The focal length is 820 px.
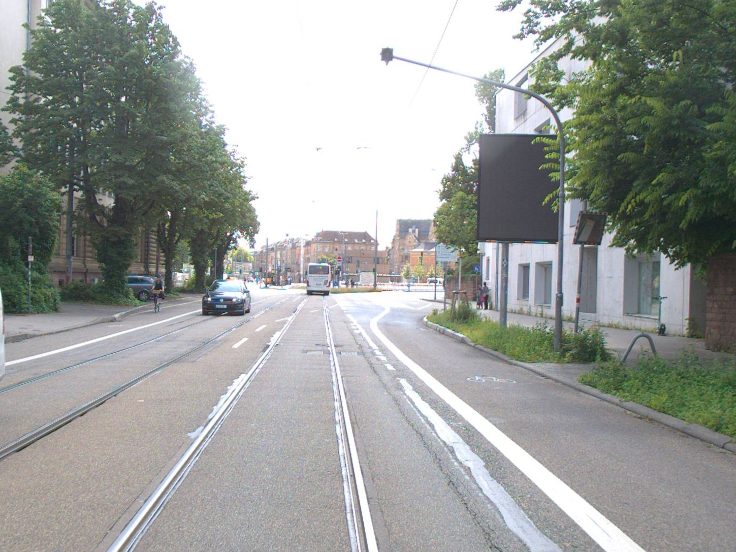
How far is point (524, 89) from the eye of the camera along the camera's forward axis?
60.4 feet

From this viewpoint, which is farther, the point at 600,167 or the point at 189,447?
the point at 600,167

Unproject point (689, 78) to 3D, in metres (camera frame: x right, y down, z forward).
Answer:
(5.86, -3.43, 15.25)

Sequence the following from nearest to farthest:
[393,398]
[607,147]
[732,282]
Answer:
[393,398] → [607,147] → [732,282]

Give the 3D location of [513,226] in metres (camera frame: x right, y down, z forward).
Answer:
(4.37, -1.43, 24.89)

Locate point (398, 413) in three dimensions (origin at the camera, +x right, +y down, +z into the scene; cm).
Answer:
(37, 159, 998)

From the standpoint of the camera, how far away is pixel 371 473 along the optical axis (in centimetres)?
671

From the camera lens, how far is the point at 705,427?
371 inches

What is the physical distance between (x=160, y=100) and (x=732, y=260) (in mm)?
31149

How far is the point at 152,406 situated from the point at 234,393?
1.52 metres

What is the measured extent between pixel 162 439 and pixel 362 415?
2567 mm

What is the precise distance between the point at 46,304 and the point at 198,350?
15873 millimetres

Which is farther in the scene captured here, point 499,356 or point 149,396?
point 499,356

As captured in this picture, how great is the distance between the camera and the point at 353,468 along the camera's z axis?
7021 millimetres

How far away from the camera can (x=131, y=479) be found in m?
6.30

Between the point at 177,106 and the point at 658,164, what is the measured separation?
2897 cm

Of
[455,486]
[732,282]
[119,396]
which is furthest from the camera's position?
[732,282]

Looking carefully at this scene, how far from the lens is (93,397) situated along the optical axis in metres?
10.3

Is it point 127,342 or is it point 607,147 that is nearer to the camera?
point 607,147

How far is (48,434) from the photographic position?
310 inches

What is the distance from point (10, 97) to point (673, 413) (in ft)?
141

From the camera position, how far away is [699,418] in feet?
32.3

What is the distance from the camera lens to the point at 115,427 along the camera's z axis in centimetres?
827
